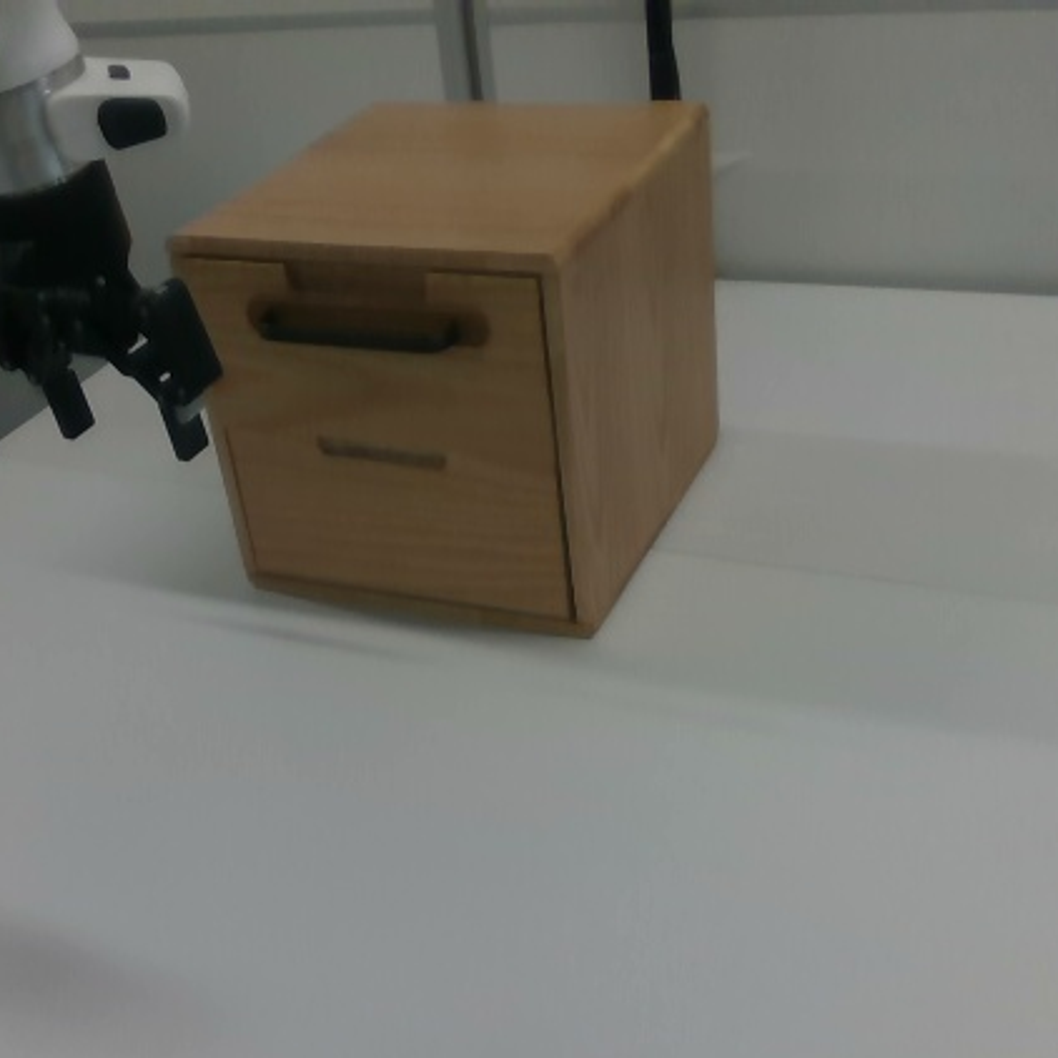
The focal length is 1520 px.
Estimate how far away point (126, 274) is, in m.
0.802
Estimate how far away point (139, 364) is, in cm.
81.6
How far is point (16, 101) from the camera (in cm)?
72.3
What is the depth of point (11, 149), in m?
0.734
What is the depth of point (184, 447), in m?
0.846
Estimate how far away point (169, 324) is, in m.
0.791
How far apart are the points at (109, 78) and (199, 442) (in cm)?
19.6
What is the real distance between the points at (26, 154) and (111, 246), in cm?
6.9
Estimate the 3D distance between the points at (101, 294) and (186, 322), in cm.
4.7
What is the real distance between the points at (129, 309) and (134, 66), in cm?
12.2
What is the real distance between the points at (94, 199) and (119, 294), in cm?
5.0
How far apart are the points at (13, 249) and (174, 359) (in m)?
0.096
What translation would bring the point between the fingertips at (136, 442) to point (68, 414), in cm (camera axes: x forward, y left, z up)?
1.0, 4.2, 1.7
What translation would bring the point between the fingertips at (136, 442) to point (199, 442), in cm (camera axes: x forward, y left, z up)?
-3.7, -4.3, -0.4
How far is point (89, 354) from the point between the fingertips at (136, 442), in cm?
6.5
